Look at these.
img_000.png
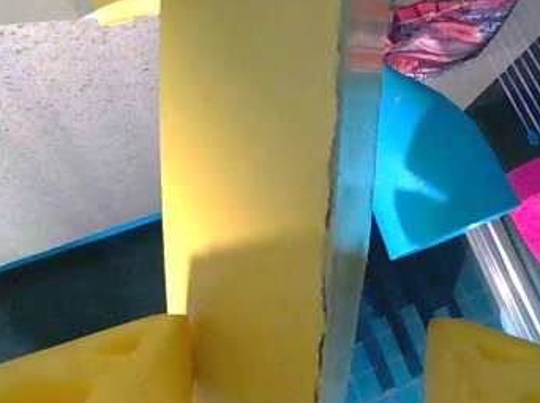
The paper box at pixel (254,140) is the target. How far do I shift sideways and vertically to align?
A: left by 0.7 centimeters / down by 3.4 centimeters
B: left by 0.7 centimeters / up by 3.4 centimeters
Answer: B
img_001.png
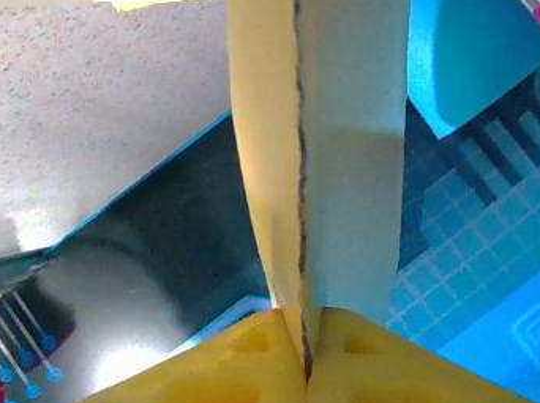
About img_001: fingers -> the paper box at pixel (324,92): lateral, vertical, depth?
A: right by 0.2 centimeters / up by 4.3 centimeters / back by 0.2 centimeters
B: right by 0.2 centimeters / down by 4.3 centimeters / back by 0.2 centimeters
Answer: A
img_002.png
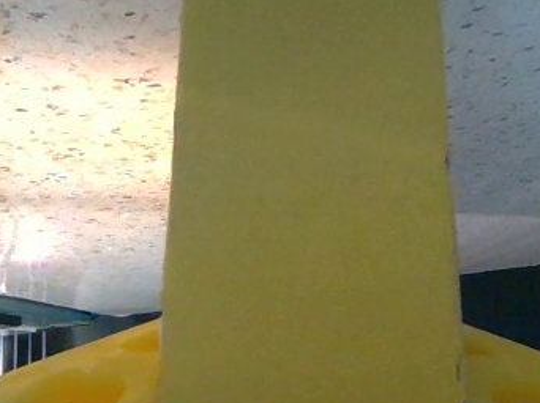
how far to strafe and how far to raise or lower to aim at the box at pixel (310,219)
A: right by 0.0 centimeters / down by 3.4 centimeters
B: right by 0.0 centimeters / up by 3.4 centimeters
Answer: B
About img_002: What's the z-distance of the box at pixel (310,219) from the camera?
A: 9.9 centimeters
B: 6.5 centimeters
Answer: B
